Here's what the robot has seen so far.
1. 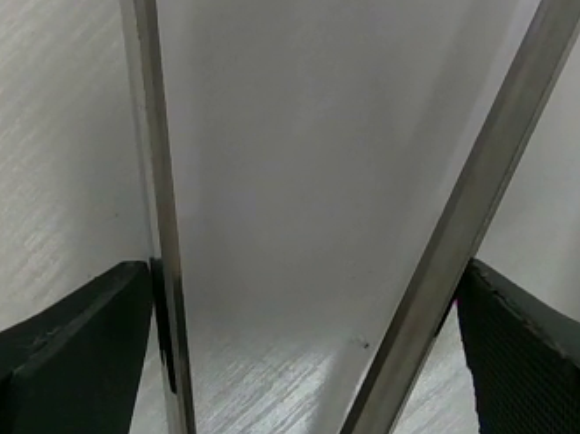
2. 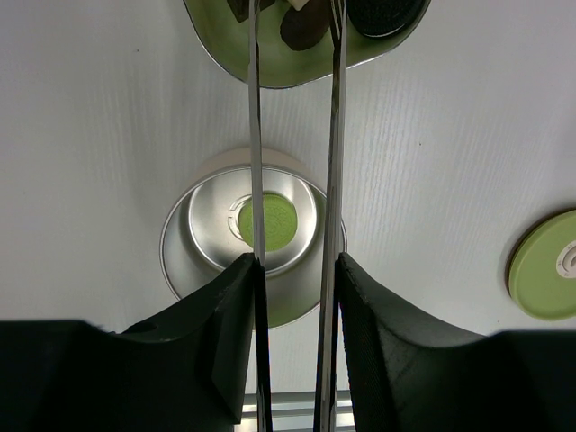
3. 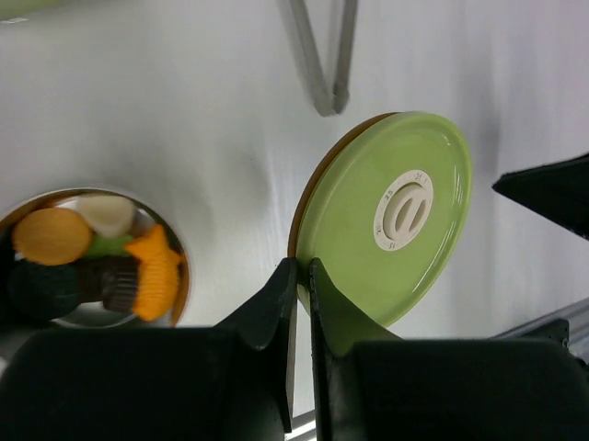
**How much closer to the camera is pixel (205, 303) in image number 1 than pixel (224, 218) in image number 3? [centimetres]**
14.5 centimetres

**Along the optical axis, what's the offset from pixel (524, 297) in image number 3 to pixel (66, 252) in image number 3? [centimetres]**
About -28.5 centimetres

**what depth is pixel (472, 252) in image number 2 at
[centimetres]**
About 31.6 centimetres

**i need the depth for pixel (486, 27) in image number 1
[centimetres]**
About 14.5 centimetres

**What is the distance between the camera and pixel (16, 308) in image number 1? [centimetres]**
About 15.2 centimetres

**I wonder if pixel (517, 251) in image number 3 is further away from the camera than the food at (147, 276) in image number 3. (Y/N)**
Y

